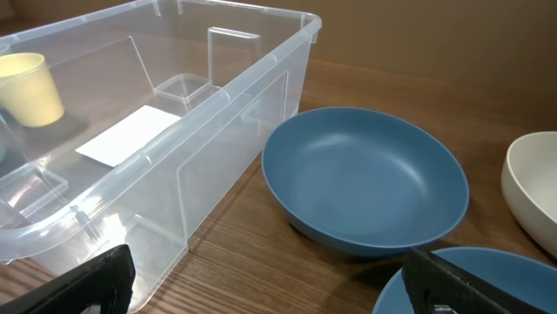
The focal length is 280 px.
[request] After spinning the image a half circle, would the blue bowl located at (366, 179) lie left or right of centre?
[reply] left
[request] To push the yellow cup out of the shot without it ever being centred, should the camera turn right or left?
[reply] right
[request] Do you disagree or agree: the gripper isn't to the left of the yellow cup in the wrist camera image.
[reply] agree
